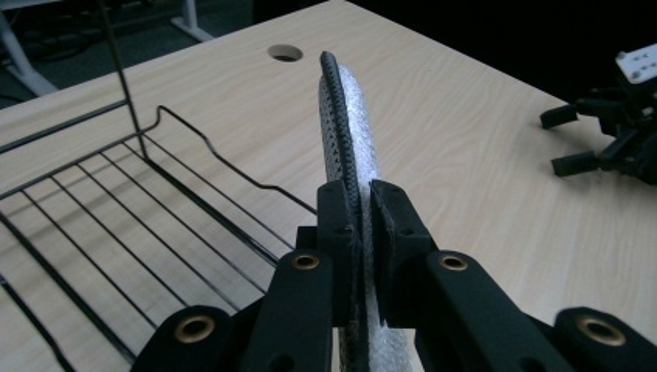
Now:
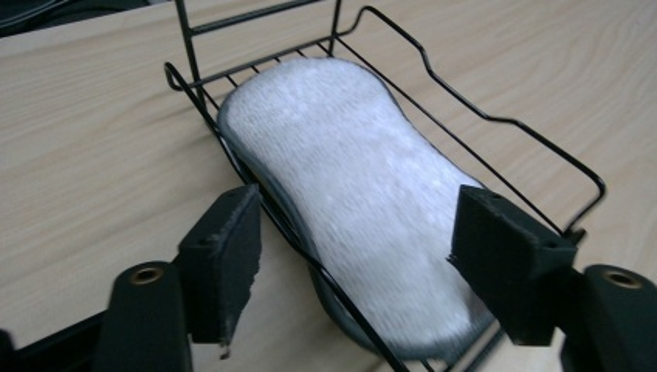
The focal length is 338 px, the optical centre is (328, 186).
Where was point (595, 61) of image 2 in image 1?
[393, 107]
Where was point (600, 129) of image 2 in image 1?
[391, 165]
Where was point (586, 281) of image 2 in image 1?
on the gripper
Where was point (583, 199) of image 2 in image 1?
hidden
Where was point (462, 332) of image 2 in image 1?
out of view
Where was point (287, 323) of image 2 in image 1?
out of view
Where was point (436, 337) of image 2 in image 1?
out of view
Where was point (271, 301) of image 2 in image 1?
out of view
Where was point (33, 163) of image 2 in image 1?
out of view
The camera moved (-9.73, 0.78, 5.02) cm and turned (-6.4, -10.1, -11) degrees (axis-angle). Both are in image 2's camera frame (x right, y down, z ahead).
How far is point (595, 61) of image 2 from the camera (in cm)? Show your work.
In image 1: (393, 107)
Lens distortion: small
Corrected for the turn = (393, 107) rotated by (6.4, 10.1, 11) degrees = (480, 82)
Parallax in x = 480 - 595 = -115 px
Pixels from centre = 480 - 328 = 152 px
Depth = (focal length * move right - pixels from centre * move ahead) / parallax = (338 * (-9.73) - 152 * 5.02) / (-115) = (-3288.74 - 763.04) / (-115) = -4051.78 / (-115) = 35.2 cm
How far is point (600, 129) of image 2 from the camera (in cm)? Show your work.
In image 1: (391, 165)
Lens distortion: small
Corrected for the turn = (391, 165) rotated by (6.4, 10.1, 11) degrees = (463, 144)
Parallax in x = 463 - 600 = -137 px
Pixels from centre = 463 - 328 = 135 px
Depth = (focal length * move right - pixels from centre * move ahead) / parallax = (338 * (-9.73) - 135 * 5.02) / (-137) = (-3288.74 - 677.7) / (-137) = -3966.44 / (-137) = 29.0 cm
